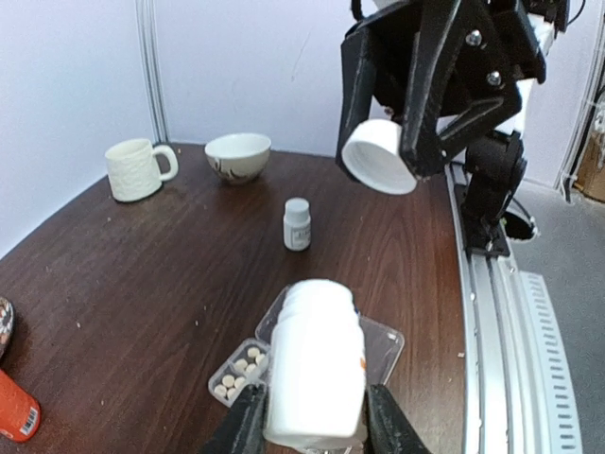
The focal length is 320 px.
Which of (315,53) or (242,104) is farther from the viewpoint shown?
(242,104)

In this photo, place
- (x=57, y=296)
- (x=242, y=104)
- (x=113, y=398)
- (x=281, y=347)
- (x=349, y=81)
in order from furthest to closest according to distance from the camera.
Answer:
(x=242, y=104)
(x=57, y=296)
(x=113, y=398)
(x=349, y=81)
(x=281, y=347)

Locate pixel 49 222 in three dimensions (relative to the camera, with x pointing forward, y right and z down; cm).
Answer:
(45.6, -48.9, -2.6)

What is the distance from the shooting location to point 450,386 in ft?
0.826

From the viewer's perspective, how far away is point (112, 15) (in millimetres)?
510

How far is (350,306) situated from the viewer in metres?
0.108

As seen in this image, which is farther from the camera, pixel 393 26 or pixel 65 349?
pixel 65 349

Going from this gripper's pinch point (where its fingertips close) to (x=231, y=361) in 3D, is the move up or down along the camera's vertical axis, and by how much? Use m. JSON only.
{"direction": "down", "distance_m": 0.059}

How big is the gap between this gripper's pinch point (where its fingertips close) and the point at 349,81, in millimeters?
127

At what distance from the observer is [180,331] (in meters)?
0.300

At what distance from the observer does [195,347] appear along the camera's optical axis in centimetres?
28.6

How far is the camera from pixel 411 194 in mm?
527

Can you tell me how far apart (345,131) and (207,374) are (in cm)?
24.5

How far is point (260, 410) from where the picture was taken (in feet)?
0.263

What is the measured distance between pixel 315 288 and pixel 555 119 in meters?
0.696

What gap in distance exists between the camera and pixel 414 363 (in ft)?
0.902

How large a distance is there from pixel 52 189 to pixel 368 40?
26.00 inches

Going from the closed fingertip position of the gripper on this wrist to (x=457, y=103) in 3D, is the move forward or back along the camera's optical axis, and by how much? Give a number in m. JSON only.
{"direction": "forward", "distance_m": 0.052}

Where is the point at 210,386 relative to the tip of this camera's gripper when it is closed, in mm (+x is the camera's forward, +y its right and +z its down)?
(154, -89, 77)

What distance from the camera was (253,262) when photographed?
38.6 cm

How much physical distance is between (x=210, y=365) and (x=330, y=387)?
0.753 ft

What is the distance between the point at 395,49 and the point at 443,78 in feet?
0.202

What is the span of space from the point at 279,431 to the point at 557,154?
2.476 ft

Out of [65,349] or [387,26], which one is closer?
[387,26]

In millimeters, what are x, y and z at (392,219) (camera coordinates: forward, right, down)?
(464, 121, -25)

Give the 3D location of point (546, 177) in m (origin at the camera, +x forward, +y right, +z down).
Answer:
(0.575, 0.531, -0.134)

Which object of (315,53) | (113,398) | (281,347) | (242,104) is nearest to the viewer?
(281,347)
